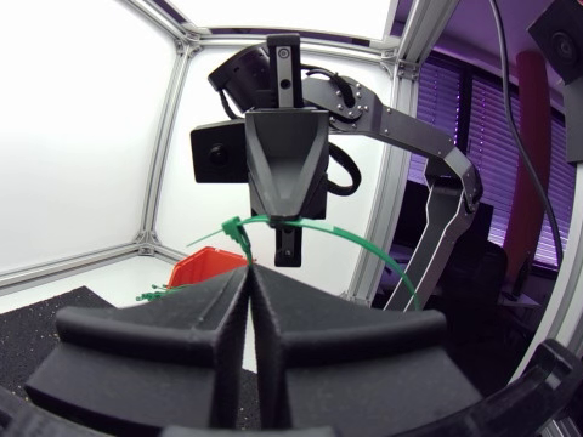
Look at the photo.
- more remote of the spot at pixel x=124, y=29 and the spot at pixel x=434, y=60: the spot at pixel x=434, y=60
- additional distance the spot at pixel x=468, y=94 beyond the spot at pixel x=317, y=145: 1900 millimetres
- distance camera to the spot at pixel x=17, y=259: 390 millimetres
- lens-to-spot at pixel x=339, y=255 distance: 792 millimetres
- depth at the spot at pixel x=337, y=259: 794 millimetres
- the spot at pixel x=337, y=259 distance from the spot at pixel x=317, y=145: 684 millimetres
- estimated 3D distance, the spot at pixel x=17, y=259 to the spot at pixel x=339, y=255: 856 millimetres
- true distance the spot at pixel x=468, y=94 to the spot at pixel x=124, y=29: 2725 millimetres
